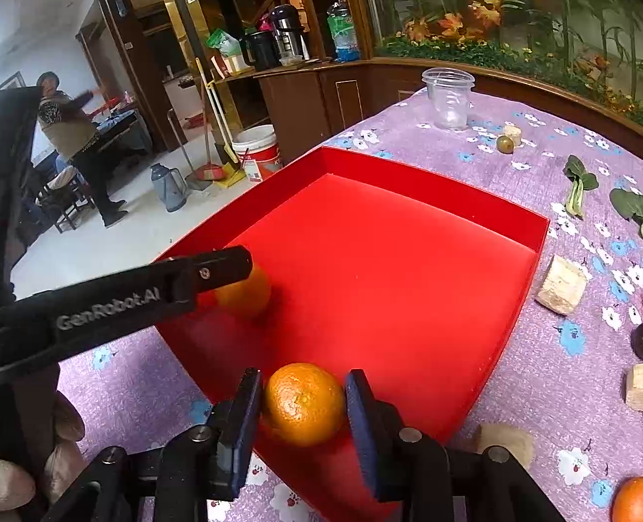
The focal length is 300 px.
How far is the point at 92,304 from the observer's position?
6.2cm

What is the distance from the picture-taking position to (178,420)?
150 mm

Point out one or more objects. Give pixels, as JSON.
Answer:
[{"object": "clear cup", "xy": [447, 98]}, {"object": "person", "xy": [75, 146]}]

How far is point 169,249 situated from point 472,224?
0.25 m

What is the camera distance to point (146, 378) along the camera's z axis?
175 millimetres

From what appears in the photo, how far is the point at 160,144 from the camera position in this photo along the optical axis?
10.373 feet

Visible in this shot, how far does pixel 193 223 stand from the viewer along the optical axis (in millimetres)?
1778

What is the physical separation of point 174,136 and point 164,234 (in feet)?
6.78

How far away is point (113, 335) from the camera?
6.6 centimetres

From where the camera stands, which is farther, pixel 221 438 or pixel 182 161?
pixel 182 161

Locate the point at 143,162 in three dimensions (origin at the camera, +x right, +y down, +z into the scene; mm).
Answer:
(-2221, -1337, 3230)

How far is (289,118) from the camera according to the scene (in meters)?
1.51

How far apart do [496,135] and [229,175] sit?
2.00 metres

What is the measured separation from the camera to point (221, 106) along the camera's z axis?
1.81m

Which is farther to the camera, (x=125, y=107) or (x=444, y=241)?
(x=125, y=107)

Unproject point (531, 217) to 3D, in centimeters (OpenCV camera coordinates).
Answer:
(16.0, -3.8, 18.7)

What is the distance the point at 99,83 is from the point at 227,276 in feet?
16.00

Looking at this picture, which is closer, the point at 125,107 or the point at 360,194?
the point at 360,194
